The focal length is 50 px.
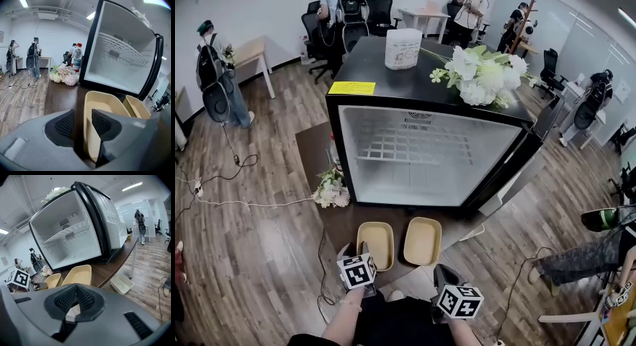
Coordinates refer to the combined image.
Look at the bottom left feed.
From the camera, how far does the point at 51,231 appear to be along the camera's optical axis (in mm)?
404

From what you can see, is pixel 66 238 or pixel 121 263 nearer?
pixel 121 263

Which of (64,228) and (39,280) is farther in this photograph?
(39,280)

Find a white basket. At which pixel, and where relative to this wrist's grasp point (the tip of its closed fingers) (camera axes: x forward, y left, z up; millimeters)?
(121, 283), offset (725, -716, -376)

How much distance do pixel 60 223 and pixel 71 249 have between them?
0.290m

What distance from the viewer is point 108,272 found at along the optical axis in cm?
23.8

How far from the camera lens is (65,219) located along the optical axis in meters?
0.367

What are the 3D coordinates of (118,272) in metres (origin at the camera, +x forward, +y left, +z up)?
(1.100, -0.785, -0.269)

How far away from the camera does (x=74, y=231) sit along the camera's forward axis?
423 millimetres

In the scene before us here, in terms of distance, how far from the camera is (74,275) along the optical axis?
0.282m

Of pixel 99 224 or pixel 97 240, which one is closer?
pixel 99 224

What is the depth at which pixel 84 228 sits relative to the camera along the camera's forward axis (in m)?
0.413

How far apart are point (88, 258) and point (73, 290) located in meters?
0.242

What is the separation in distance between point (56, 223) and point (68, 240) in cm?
21.4

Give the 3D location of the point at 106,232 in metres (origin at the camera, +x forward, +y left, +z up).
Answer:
(0.217, -0.105, 0.130)

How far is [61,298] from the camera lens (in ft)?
0.205

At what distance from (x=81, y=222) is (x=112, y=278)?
1.009 m

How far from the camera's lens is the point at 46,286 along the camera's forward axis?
0.201 meters
